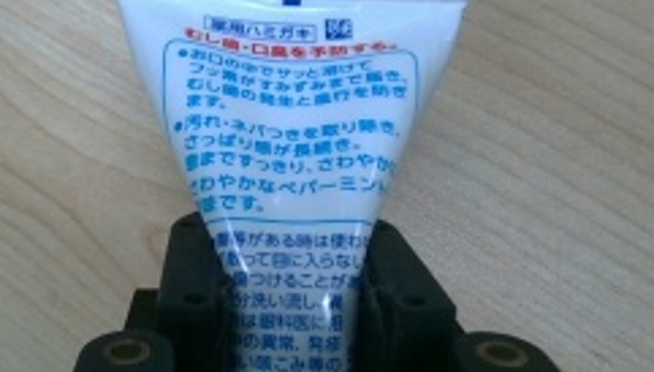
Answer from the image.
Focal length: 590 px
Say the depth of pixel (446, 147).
~0.138 m
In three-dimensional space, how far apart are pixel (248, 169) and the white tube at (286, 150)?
~0.006 m
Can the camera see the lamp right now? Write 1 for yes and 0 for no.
0
